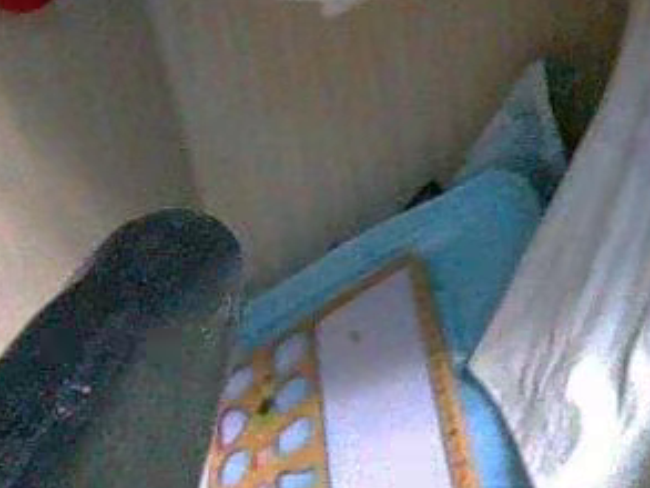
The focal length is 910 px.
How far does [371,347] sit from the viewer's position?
624 mm

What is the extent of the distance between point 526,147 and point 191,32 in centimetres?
26.1

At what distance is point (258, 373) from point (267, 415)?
0.158 feet

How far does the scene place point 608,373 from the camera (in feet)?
1.578

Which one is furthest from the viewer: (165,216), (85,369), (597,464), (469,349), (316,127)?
(316,127)

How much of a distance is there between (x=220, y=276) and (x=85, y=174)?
1.566ft

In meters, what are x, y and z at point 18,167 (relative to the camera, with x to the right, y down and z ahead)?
(-0.151, -0.038, 0.483)

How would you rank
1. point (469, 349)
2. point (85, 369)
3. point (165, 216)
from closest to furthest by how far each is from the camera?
point (85, 369)
point (165, 216)
point (469, 349)

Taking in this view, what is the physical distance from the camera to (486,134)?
657 mm

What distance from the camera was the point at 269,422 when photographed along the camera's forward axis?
25.45 inches

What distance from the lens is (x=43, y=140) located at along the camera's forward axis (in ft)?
1.671

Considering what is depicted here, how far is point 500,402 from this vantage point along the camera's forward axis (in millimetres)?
546

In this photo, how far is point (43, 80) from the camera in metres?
0.515

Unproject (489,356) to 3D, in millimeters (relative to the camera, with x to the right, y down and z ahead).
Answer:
(103, 71, 563)

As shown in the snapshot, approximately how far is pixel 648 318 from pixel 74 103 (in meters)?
0.346

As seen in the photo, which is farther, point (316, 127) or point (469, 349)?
point (316, 127)

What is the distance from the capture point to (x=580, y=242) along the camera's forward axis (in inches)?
20.55

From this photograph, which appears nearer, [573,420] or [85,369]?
[85,369]

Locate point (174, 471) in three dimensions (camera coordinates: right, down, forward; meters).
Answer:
(-0.013, 0.020, 0.083)

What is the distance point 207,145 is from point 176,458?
2.170ft

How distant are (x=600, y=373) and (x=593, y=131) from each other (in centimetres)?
14.5

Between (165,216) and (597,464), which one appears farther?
(597,464)

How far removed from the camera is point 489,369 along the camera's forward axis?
560mm
